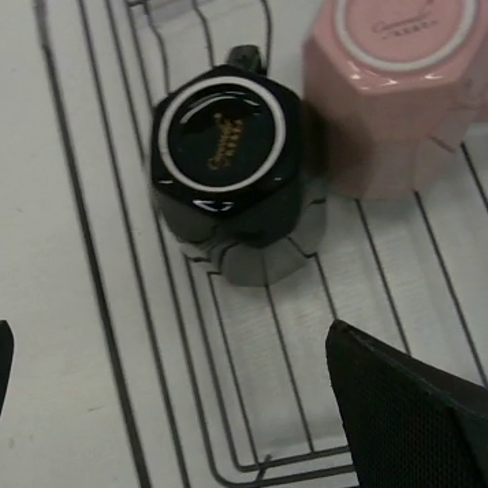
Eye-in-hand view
which way sideways does the dark handled mug at <228, 152> need to go in the picture to line up with the gripper?
=> left
In the camera view, which way is the pink handled mug at <402, 49> from the dark handled mug at <228, 152>: left or right?
=> right
Which direction on screen, down or up, brings the pink handled mug at <402, 49> to the dark handled mug at <228, 152>?
=> down
